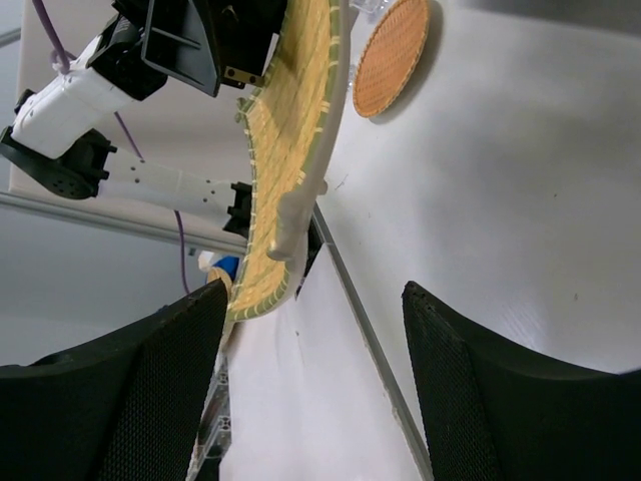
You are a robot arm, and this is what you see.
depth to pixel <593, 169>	28.3 cm.
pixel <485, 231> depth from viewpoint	35.9 cm.
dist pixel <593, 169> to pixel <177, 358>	30.5 cm.
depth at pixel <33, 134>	47.1 cm.
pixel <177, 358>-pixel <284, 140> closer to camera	Pixel <177, 358>.
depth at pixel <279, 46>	30.6 cm.
